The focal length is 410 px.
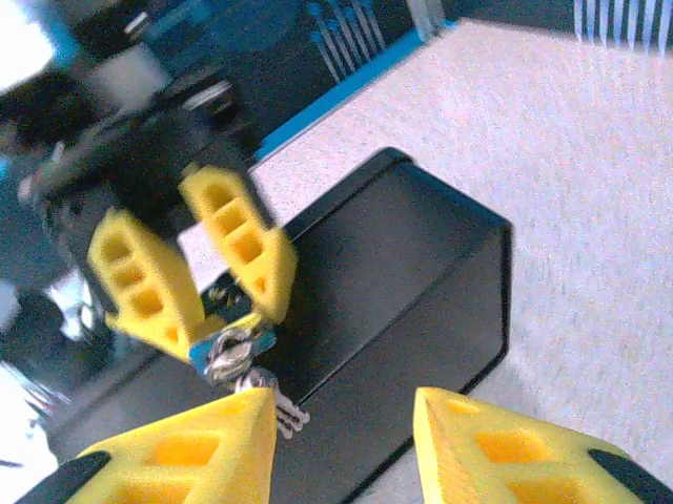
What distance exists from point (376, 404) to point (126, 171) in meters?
0.17

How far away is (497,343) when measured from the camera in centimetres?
29.6

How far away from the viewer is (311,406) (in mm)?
180

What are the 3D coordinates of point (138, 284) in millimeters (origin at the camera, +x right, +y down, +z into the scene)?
(-77, 11, 158)

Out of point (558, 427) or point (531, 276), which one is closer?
point (558, 427)

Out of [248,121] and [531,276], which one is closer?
[248,121]

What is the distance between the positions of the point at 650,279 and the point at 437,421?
33.1 centimetres

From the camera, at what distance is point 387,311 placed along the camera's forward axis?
0.18 metres

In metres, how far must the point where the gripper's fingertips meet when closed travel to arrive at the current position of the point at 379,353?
0.10

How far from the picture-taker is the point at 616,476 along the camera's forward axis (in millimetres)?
56

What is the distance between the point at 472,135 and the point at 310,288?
403 mm

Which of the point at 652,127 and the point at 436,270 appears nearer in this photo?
the point at 436,270

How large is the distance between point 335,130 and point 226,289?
531 millimetres

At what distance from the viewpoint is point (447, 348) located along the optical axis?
23.8 centimetres

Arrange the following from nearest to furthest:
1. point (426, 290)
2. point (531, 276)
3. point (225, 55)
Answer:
point (426, 290) < point (531, 276) < point (225, 55)

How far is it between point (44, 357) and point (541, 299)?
0.52 meters

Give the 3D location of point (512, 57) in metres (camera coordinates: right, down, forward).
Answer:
(0.251, -0.287, 0.587)

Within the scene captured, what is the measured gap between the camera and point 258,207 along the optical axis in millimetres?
159

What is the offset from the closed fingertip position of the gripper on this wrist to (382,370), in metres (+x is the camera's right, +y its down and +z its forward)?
(0.020, 0.021, 0.108)

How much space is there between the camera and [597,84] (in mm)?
475

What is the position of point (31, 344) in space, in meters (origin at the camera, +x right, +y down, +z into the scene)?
(-0.333, 0.096, 0.441)

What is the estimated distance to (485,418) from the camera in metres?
0.07

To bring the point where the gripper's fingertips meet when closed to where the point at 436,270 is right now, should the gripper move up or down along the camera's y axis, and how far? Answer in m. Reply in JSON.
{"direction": "up", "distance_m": 0.028}

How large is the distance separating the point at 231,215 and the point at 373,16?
29.12 inches

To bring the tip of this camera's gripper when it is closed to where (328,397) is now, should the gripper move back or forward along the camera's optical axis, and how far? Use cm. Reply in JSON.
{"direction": "forward", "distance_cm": 9.2}

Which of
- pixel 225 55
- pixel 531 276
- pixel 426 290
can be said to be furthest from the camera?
pixel 225 55

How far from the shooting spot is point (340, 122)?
2.244 feet
